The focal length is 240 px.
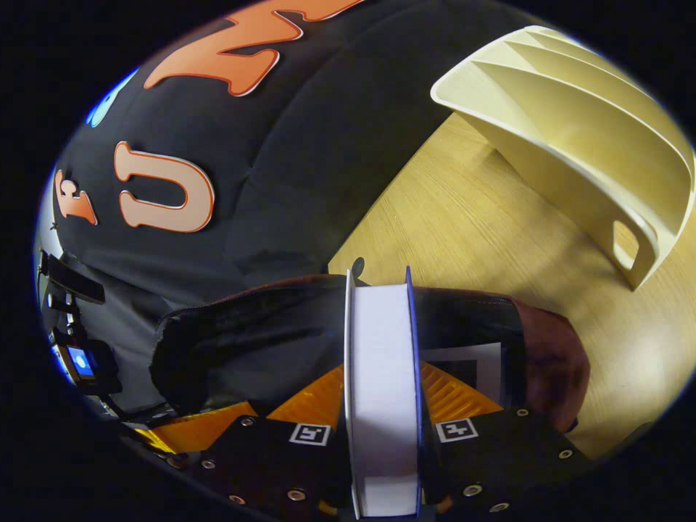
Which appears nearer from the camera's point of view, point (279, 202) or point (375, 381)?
point (375, 381)

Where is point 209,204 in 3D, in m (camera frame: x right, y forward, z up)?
(-0.321, 0.473, 0.157)

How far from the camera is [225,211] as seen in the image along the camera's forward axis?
49.7 cm

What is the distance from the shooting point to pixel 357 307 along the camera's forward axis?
0.427 feet

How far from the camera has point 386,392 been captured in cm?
9.5

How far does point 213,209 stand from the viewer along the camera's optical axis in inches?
19.21

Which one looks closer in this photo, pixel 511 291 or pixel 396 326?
pixel 396 326

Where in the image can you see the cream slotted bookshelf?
(583, 152)

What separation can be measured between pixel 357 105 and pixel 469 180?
0.896 feet

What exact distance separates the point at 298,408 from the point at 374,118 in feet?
1.746

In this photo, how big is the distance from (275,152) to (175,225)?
0.325m

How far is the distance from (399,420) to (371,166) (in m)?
0.554

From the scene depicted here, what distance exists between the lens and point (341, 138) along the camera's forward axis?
443 mm

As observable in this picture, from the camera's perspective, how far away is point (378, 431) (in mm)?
81

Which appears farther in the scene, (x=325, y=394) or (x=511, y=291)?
(x=511, y=291)

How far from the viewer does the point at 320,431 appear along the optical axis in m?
0.063

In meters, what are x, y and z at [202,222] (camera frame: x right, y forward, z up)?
(-0.359, 0.503, 0.117)

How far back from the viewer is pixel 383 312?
0.126 metres
